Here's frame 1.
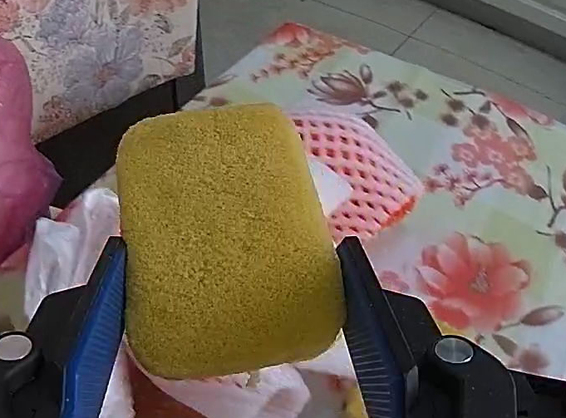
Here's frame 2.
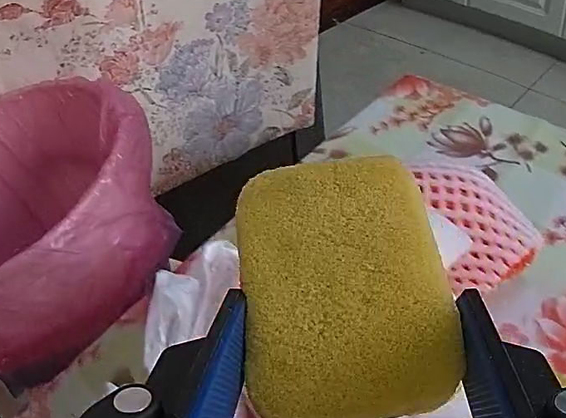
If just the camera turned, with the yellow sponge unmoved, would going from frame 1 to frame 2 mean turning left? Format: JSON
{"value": "yes"}
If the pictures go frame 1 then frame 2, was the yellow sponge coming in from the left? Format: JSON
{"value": "yes"}
